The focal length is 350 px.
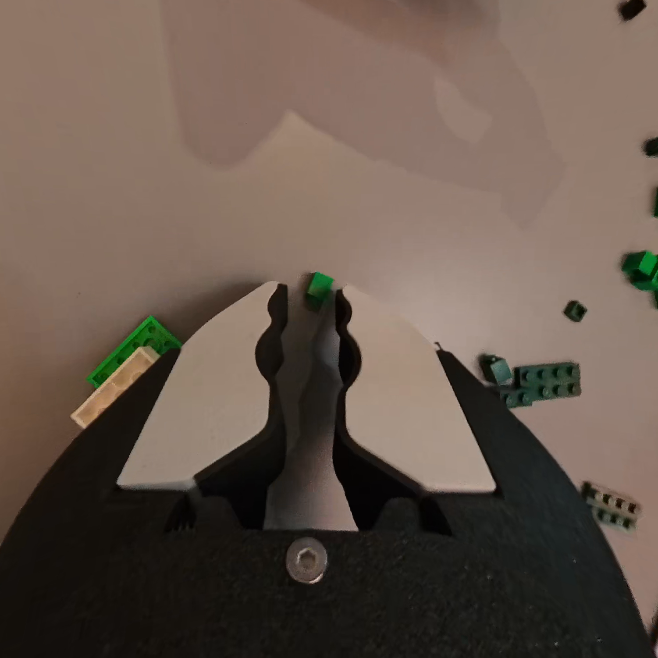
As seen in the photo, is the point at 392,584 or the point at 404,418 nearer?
the point at 392,584

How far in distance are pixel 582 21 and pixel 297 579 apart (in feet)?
0.829

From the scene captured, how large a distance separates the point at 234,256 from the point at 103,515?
0.339 ft

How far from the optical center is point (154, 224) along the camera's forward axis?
0.437ft

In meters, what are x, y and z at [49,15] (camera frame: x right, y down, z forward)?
(-0.104, -0.116, 0.120)

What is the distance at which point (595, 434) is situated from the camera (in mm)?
184

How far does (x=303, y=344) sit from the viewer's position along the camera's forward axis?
0.490 feet

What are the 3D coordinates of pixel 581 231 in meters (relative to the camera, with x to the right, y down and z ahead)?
(0.122, -0.048, 0.177)

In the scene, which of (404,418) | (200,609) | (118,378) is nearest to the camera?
(200,609)

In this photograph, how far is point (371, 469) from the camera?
0.069m

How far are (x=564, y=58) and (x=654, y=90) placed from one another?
0.174ft

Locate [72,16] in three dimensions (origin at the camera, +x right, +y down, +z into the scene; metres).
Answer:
(-0.096, -0.117, 0.122)

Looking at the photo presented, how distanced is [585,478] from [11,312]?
26.2 cm

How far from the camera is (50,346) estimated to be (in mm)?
127

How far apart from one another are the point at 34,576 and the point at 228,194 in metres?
0.127

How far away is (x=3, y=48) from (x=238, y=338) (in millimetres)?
141

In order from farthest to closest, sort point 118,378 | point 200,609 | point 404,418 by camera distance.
1. point 118,378
2. point 404,418
3. point 200,609

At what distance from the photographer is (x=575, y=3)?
0.558ft

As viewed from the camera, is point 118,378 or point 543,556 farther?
point 118,378

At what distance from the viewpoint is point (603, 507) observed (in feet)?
0.601

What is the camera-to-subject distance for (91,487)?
61 mm

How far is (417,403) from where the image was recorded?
81 millimetres
